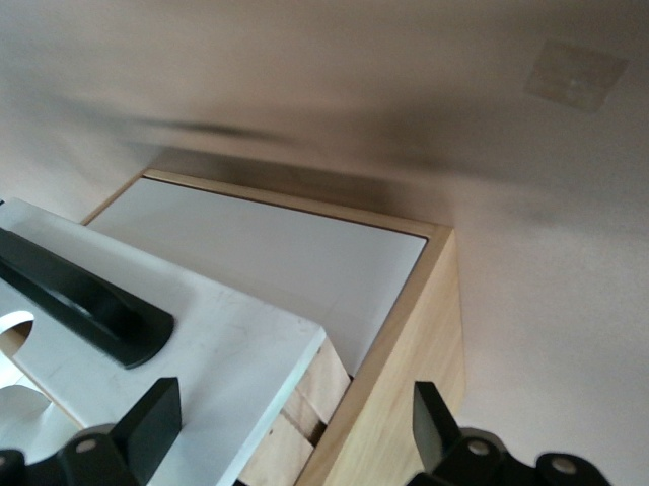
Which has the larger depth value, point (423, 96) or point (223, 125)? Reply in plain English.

Point (223, 125) is further away.

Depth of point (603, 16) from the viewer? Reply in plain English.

It's roughly 12.9 cm from the lens.

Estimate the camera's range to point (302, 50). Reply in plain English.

Maybe 20.1 cm.

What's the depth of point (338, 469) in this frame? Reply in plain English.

17.8 cm or so.

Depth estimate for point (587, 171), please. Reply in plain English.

Its depth is about 17.0 cm.

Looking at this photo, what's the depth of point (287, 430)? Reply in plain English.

It's roughly 16.4 cm from the lens.

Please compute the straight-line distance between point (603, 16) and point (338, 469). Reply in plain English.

Estimated: 20.5 cm.

